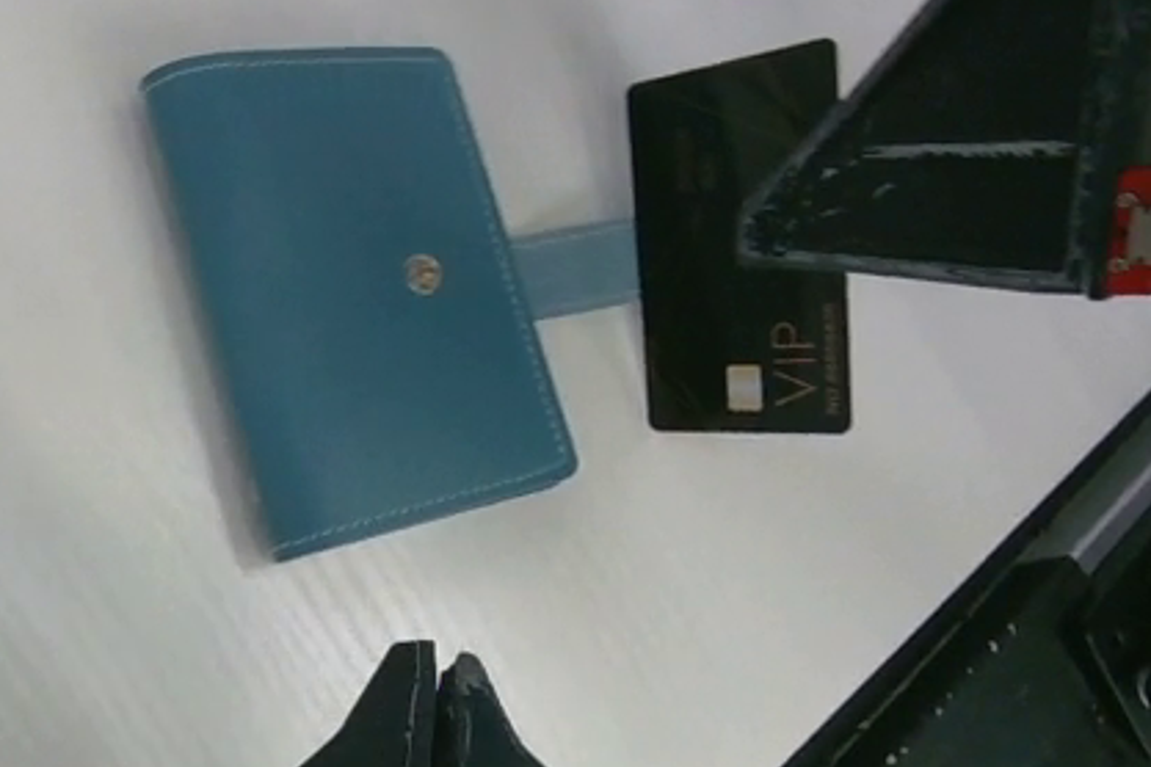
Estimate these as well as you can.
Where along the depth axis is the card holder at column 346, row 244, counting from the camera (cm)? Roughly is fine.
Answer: 23 cm
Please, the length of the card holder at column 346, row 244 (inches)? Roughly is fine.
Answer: 4 in
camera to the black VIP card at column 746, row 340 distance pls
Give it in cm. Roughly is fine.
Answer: 26 cm
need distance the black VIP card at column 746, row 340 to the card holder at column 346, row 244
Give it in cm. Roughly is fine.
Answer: 10 cm
